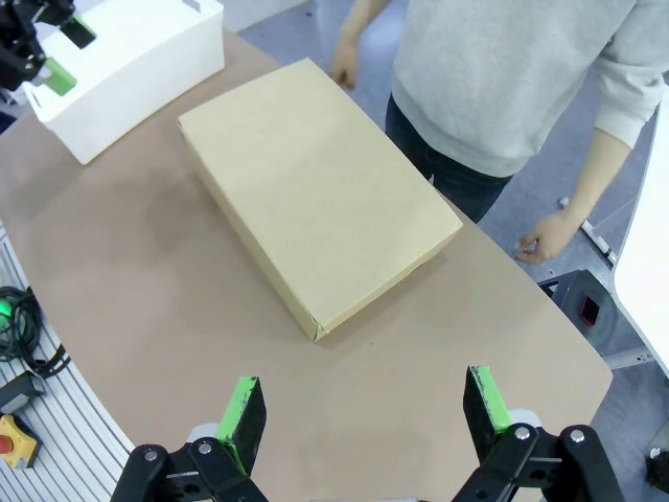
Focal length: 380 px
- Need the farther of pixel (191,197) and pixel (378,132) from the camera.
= pixel (191,197)
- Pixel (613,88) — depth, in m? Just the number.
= 0.41
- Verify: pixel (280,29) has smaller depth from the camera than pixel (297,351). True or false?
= False
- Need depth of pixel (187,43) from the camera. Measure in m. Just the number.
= 0.53
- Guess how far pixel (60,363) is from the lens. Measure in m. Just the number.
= 0.55
